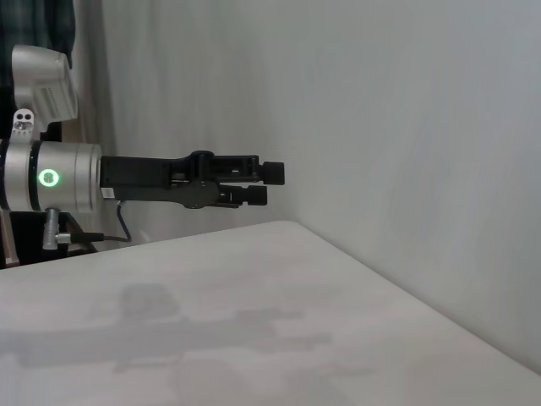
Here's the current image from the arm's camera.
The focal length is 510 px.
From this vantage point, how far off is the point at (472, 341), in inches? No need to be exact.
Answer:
About 22in.
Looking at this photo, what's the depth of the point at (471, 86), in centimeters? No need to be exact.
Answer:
About 52cm.
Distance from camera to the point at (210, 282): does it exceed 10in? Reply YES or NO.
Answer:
YES.
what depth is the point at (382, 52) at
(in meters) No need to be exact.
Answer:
About 0.61m.
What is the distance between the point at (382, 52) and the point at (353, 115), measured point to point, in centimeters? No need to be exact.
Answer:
About 9cm.
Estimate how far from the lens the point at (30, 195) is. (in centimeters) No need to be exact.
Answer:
About 35cm.
